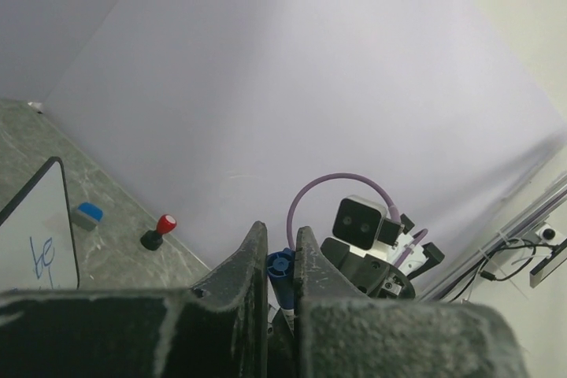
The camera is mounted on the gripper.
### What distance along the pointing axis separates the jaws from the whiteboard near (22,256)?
The whiteboard near (22,256): 6.7 cm.

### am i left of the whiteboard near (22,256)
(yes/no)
No.

